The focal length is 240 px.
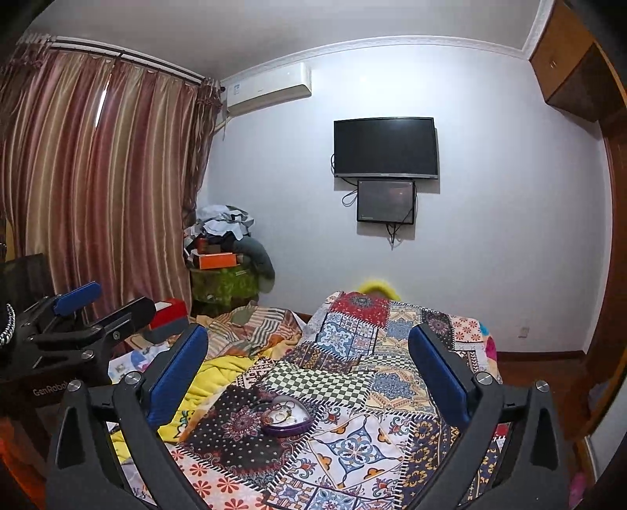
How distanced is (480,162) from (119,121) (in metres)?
2.65

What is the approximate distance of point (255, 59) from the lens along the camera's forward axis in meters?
1.68

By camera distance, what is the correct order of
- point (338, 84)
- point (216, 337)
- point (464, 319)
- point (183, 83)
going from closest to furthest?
1. point (464, 319)
2. point (216, 337)
3. point (338, 84)
4. point (183, 83)

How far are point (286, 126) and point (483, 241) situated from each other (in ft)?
5.73

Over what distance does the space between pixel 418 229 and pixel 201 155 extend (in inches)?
79.56

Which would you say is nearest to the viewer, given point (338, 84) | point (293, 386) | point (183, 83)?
point (293, 386)

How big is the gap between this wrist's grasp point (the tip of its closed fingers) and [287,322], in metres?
1.19

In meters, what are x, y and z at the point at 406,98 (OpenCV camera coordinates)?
(0.731, -1.160, 1.353)

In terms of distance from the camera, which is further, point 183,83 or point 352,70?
point 183,83

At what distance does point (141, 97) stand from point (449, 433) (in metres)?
2.58

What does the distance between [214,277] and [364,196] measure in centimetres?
122.7

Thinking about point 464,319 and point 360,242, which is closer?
point 464,319

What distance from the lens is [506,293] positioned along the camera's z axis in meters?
1.26

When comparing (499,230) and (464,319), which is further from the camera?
(499,230)

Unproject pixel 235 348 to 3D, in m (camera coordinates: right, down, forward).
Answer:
(-0.309, 0.388, 0.984)

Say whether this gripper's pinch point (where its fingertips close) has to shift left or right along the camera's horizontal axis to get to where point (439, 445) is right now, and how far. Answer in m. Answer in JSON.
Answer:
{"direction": "right", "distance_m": 0.236}

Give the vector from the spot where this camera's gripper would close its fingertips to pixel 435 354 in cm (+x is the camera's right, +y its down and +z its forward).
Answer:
(5.5, 0.4, -4.1)

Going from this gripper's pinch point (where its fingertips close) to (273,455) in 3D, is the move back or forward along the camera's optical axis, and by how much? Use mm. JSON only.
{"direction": "forward", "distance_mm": 194}

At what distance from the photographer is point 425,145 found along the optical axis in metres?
1.33

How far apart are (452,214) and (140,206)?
2294mm

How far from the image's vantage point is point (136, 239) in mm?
1552

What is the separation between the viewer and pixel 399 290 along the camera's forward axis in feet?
5.35

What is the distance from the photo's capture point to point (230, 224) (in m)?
1.81

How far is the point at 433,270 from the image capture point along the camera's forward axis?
1.50 meters

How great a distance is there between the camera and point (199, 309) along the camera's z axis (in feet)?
6.30

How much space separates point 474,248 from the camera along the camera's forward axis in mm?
1340

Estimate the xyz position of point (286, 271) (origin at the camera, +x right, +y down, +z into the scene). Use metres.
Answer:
(-0.157, 0.099, 2.006)
